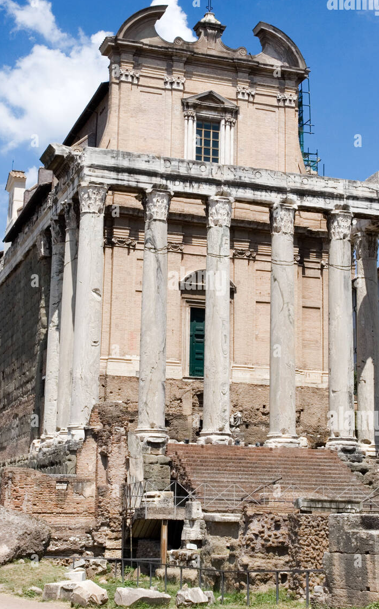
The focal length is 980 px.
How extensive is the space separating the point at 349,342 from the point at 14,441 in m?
15.4

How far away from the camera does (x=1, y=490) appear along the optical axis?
2608 cm

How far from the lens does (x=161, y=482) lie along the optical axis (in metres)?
27.7

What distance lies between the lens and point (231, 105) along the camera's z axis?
3747cm

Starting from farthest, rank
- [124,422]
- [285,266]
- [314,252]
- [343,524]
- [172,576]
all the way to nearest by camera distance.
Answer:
1. [314,252]
2. [285,266]
3. [124,422]
4. [172,576]
5. [343,524]

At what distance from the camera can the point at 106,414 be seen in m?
27.8

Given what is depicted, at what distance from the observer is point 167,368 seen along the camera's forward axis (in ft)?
115

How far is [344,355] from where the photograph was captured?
32.2 m

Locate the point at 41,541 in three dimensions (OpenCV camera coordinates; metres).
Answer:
(-3.73, 5.98, 24.71)

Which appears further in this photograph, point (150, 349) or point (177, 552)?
point (150, 349)

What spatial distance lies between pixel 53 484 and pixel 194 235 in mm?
13430

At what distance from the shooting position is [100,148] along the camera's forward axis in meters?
31.6

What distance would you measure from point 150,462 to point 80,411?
2.96 m

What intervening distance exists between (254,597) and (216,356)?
12.0 m

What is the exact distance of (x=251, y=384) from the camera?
35822mm

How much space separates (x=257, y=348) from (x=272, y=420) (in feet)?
18.3

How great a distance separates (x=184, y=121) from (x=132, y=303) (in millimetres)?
7369

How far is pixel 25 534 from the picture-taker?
957 inches

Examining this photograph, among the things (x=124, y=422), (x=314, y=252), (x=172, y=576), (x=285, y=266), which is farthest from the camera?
(x=314, y=252)

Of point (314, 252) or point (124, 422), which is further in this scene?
point (314, 252)

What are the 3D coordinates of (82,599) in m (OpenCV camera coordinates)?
(-1.98, 5.44, 18.08)

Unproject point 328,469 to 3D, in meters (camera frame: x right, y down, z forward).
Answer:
(4.21, 5.01, 29.69)

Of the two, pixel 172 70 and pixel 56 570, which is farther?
pixel 172 70
